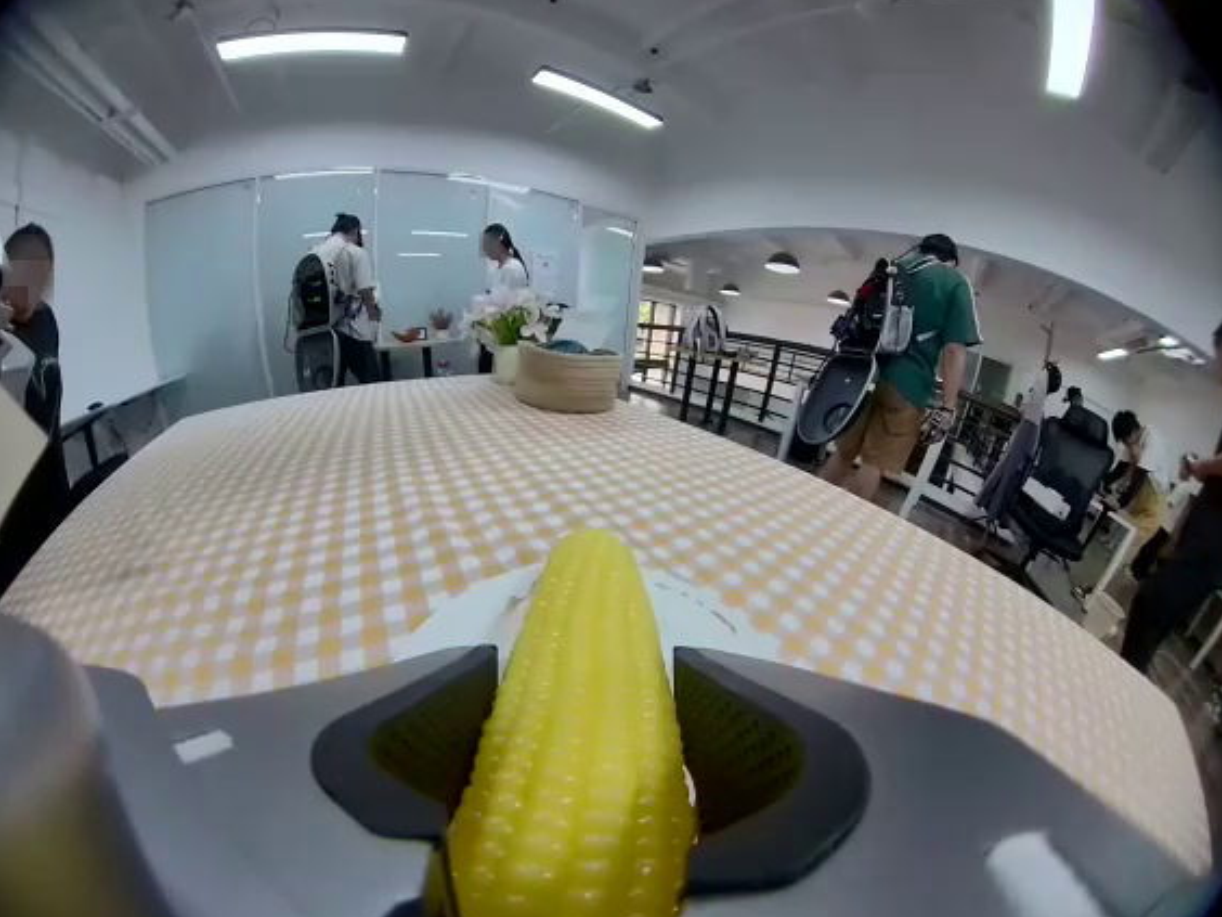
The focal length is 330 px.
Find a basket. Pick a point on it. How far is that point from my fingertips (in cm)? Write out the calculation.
Where the fingertips would meet: at (564, 636), depth ~ 10.7 cm
Basket: at (557, 382), depth ~ 43.9 cm
Ahead = object depth - fingertip depth = 43.9 - 10.7 = 33.2 cm
Right of the fingertips ~ -3.0 cm
Down from the fingertips ~ -19.1 cm
Distance = sqrt(ahead**2 + right**2 + down**2) = sqrt(33.2**2 + (-3.0)**2 + (-19.1)**2) = 38.4 cm
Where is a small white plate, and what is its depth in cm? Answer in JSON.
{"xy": [490, 610], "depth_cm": 13.2}
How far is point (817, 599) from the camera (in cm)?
16.0
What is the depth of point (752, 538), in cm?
21.2
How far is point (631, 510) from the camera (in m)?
0.233
